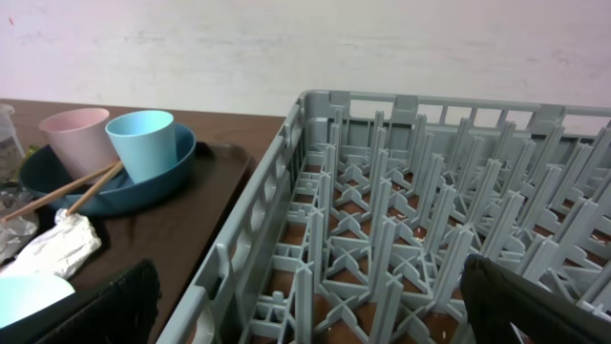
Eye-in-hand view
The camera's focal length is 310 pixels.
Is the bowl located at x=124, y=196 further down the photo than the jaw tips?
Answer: no
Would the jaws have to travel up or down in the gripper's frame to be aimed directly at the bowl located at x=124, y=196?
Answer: down
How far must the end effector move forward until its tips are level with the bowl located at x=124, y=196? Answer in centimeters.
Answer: 22.2
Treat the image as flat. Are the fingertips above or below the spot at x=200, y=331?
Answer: above
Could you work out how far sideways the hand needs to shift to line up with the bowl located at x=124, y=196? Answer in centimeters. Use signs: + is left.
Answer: 19.7
